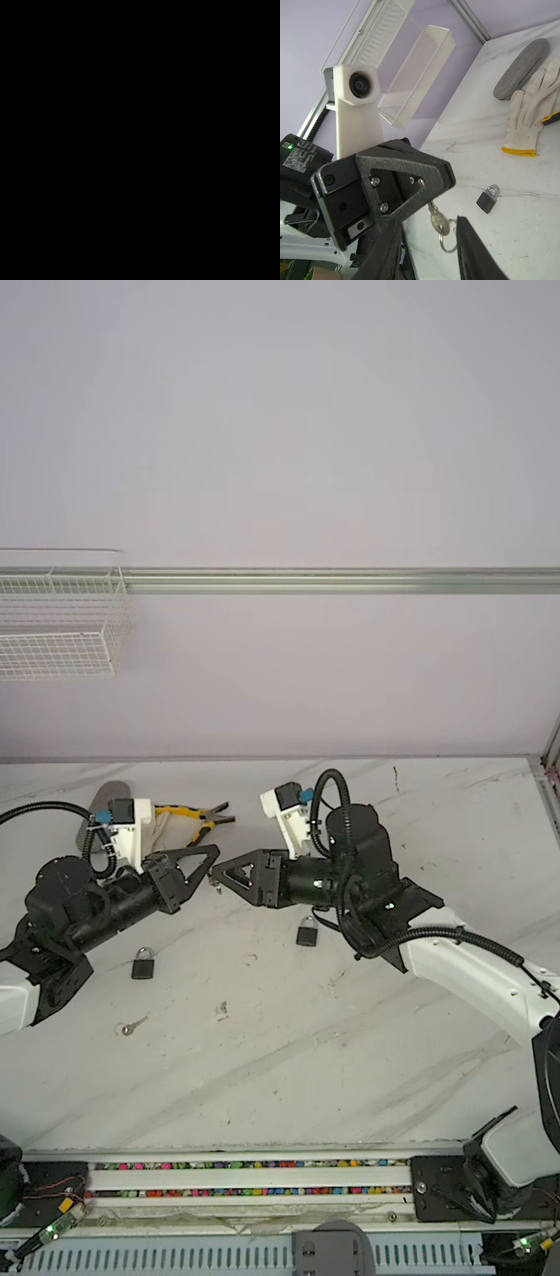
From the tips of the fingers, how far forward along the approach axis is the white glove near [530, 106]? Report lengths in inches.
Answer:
roughly 10.2 in
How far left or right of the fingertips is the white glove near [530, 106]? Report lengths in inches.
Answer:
right: 8.8 in
